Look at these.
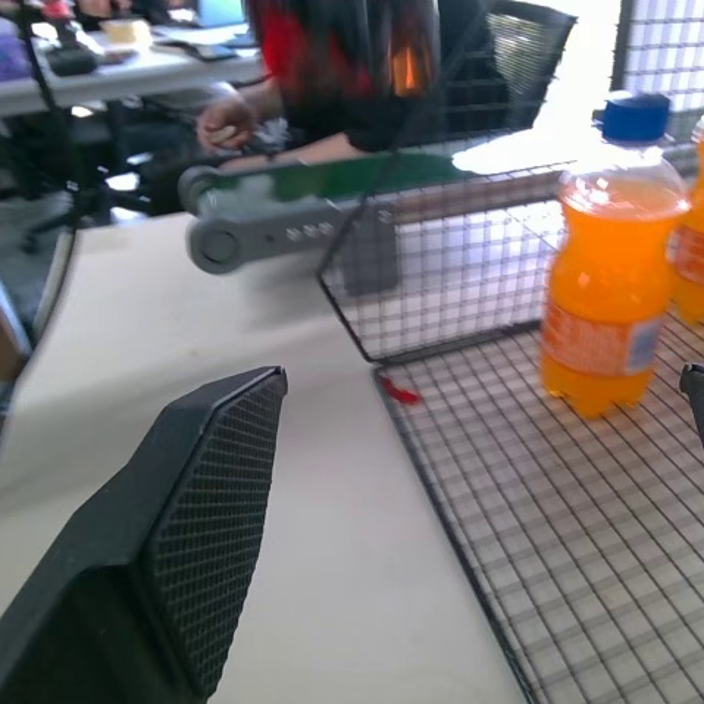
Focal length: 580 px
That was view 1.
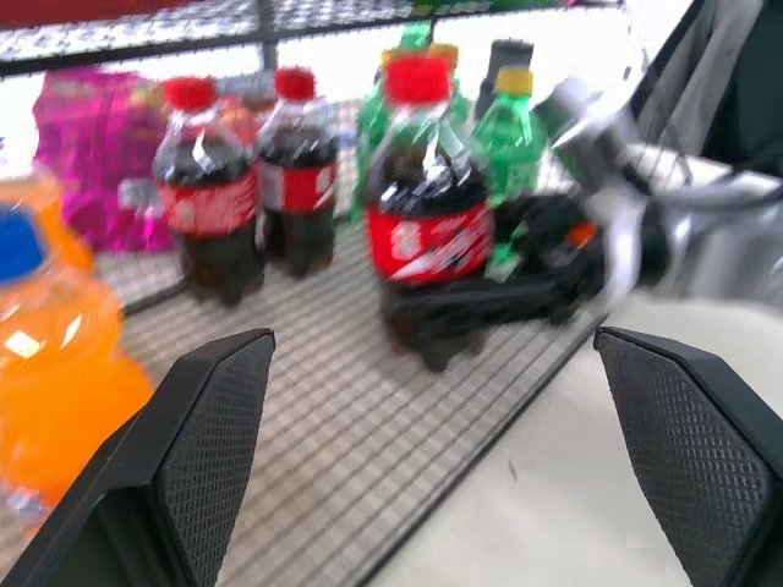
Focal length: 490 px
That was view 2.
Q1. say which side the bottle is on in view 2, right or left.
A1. Left

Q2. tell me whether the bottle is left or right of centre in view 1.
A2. Right

